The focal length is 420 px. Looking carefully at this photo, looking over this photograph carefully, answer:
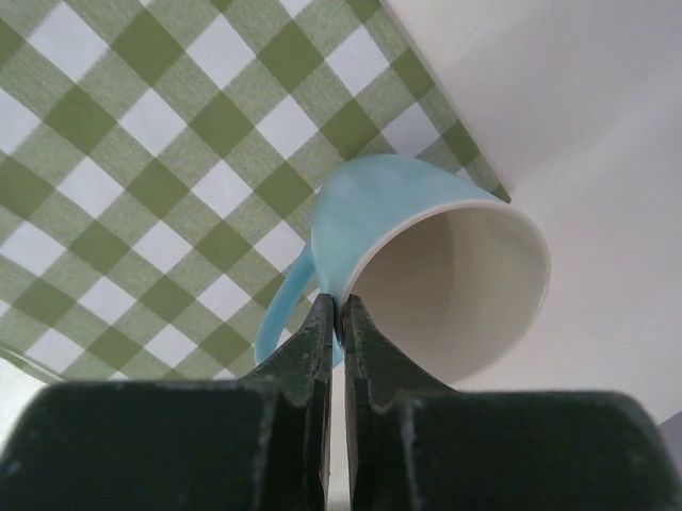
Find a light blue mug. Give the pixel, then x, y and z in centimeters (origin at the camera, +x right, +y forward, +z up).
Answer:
[426, 267], at (4.3, 21.6, -0.6)

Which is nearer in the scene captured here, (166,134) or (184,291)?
(166,134)

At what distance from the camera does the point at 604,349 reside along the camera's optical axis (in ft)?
1.107

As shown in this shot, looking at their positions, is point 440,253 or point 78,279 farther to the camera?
point 78,279

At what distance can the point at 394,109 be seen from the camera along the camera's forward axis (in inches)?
9.06

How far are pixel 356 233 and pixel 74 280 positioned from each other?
0.614ft

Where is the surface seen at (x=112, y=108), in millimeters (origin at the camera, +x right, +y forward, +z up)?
(-117, 208, 74)

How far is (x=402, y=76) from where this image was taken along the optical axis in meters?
0.223

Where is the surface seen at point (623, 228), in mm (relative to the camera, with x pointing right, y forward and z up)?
(198, 291, 19)

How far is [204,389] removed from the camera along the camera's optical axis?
3.4 centimetres

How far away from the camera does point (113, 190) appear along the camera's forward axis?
0.734 ft

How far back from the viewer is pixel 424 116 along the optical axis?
0.769ft

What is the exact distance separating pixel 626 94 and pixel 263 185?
22.6 cm

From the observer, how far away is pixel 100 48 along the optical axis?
0.196 meters

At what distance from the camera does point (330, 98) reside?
22.3cm

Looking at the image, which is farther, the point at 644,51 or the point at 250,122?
the point at 644,51

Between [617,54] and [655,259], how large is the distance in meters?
0.156
